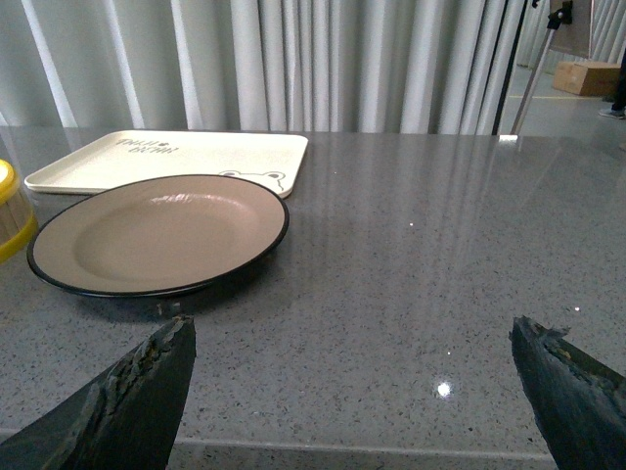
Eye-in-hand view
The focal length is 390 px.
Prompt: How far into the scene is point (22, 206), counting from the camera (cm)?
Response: Around 42.1 cm.

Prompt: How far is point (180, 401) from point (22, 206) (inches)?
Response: Around 17.5 in.

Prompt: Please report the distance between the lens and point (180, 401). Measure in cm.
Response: Around 9.1 cm.

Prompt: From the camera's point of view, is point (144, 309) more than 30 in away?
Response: No.

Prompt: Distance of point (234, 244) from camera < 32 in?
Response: Yes.

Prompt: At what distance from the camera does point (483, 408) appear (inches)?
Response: Around 9.6 in.

